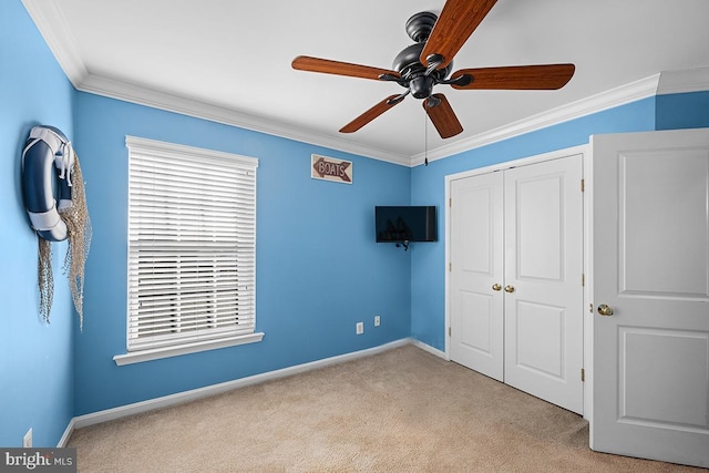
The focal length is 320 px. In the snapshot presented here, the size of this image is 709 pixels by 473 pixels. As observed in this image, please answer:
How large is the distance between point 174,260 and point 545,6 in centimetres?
287

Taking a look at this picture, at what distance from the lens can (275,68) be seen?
2080mm

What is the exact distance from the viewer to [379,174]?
387 centimetres

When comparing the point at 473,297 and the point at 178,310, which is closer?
the point at 178,310

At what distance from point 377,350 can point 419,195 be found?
1990mm

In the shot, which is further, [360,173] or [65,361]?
[360,173]

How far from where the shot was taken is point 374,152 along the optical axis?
148 inches

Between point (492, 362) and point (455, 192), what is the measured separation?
5.98 ft

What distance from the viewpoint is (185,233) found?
101 inches

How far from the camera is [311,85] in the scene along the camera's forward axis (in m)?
2.30

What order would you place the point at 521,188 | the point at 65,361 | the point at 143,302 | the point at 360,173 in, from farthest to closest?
1. the point at 360,173
2. the point at 521,188
3. the point at 143,302
4. the point at 65,361

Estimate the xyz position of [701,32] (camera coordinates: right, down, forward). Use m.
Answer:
(1.85, -1.09, 1.69)

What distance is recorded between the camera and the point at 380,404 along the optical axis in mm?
2590

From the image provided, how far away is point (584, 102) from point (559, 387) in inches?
91.1

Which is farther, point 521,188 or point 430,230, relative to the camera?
point 430,230

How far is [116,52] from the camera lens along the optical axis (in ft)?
6.30

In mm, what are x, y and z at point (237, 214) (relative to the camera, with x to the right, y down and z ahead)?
(-1048, -199, 2834)

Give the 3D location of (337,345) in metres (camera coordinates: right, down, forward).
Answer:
(-0.19, 1.20, 3.48)

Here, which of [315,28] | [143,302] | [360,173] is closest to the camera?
[315,28]

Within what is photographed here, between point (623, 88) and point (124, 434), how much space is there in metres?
4.22

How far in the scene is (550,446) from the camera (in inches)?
81.7

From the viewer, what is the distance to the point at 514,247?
9.80 feet

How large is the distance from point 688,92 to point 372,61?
213cm
